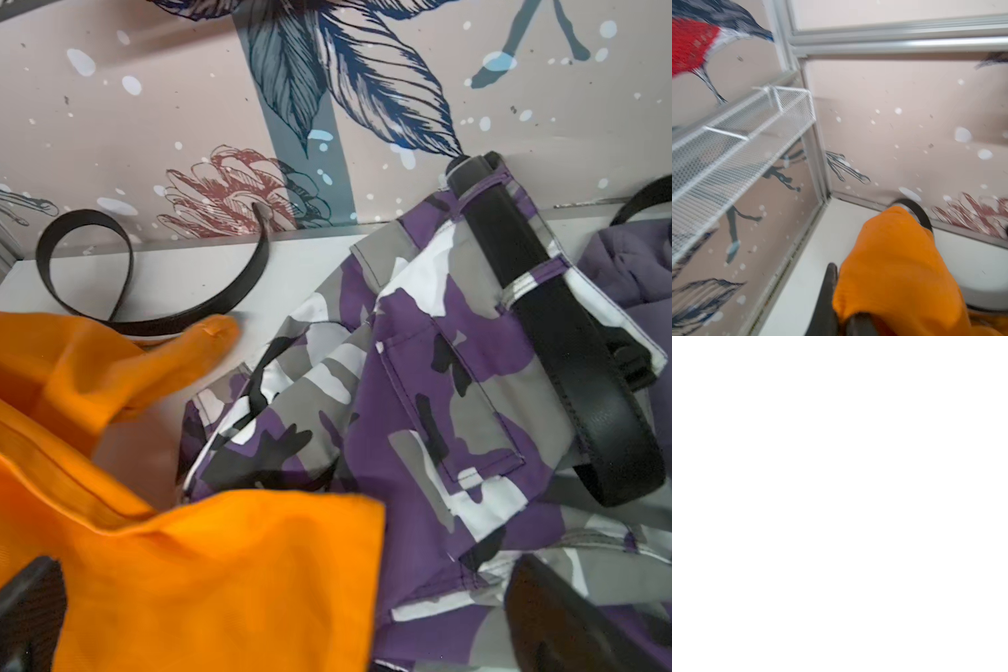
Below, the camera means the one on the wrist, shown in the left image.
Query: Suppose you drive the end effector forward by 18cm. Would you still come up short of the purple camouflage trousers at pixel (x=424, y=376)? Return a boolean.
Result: True
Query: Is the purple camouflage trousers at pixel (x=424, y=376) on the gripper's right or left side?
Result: right
